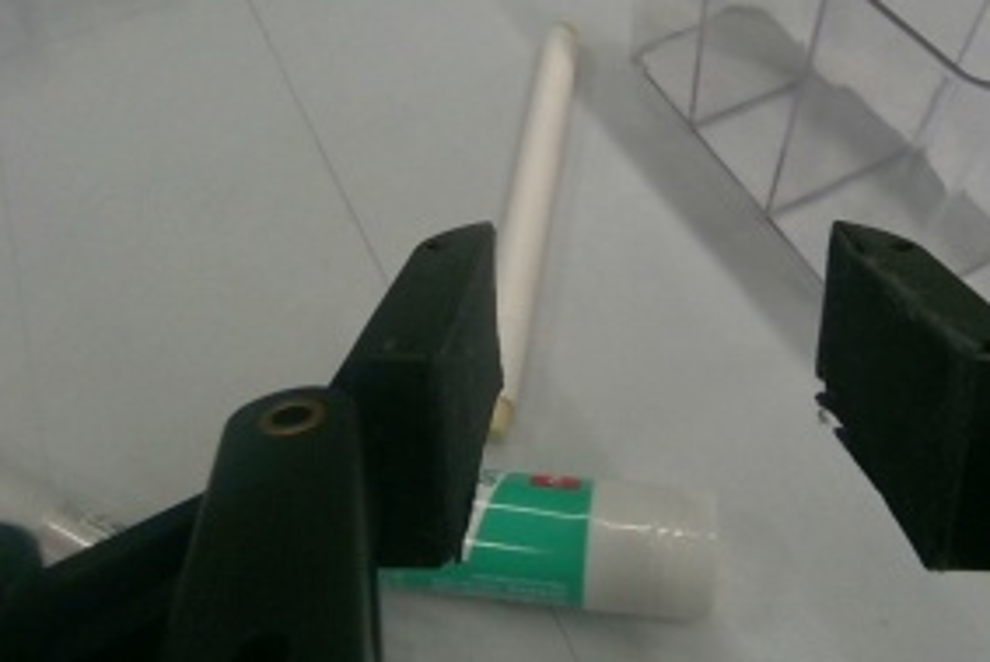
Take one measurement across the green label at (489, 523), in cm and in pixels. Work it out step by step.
Physical span ~ 2.3 cm
Opposite edges: (482, 593), (495, 471)
Apparent span = sqrt((495 - 482)**2 + (593 - 471)**2) = 123 px
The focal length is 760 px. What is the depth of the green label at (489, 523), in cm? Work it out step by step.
Depth = focal length * physical span / apparent span = 760 * 2.3 / 123 = 14.2 cm
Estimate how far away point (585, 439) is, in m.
0.184
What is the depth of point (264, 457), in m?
0.063
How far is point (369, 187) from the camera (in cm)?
23.3
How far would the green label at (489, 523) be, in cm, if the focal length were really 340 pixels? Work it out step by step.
Depth = focal length * physical span / apparent span = 340 * 2.3 / 123 = 6.4 cm
